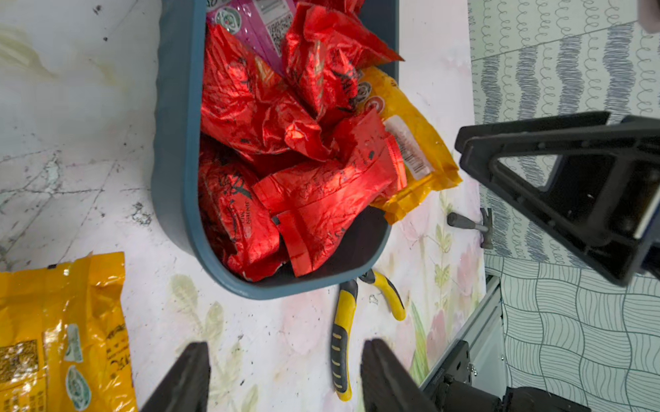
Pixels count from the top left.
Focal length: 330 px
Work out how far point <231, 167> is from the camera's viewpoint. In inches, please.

6.7 in from the camera.

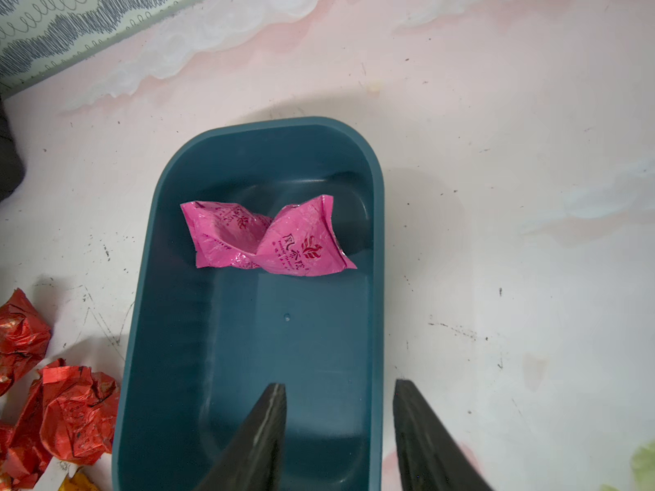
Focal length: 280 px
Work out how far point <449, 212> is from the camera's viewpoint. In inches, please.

8.3 in from the camera.

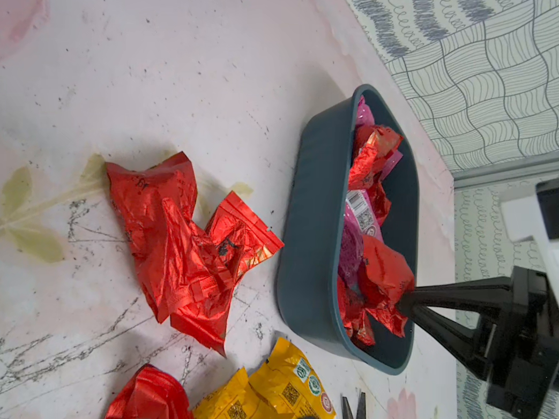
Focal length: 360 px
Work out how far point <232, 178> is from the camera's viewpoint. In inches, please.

11.7 in from the camera.

